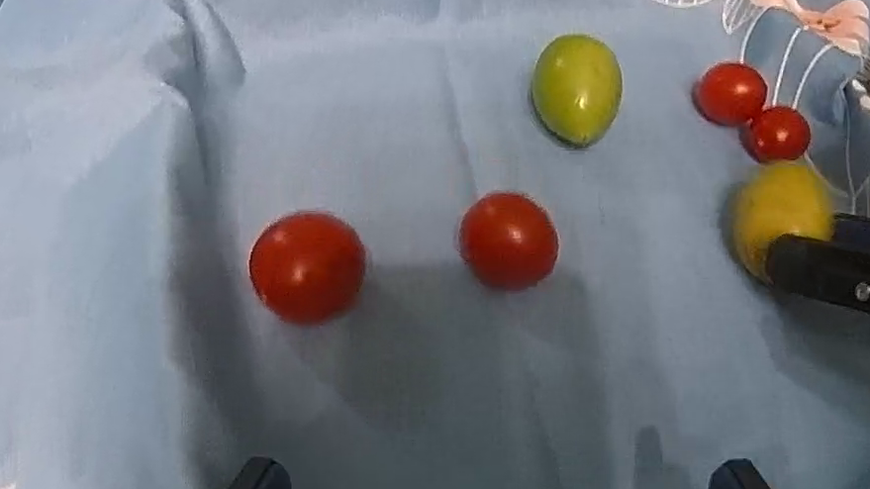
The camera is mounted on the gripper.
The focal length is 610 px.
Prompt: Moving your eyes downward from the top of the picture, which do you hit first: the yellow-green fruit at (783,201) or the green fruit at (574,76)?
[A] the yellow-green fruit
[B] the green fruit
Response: [B] the green fruit

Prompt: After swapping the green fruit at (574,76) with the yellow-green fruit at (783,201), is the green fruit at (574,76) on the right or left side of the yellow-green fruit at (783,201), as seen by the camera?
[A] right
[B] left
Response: [A] right

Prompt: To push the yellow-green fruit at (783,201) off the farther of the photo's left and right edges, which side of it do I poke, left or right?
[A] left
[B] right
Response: [B] right

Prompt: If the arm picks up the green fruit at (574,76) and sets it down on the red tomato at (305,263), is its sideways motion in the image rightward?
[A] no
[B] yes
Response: [A] no

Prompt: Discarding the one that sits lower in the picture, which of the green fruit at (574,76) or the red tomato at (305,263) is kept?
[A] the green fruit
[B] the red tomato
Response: [A] the green fruit

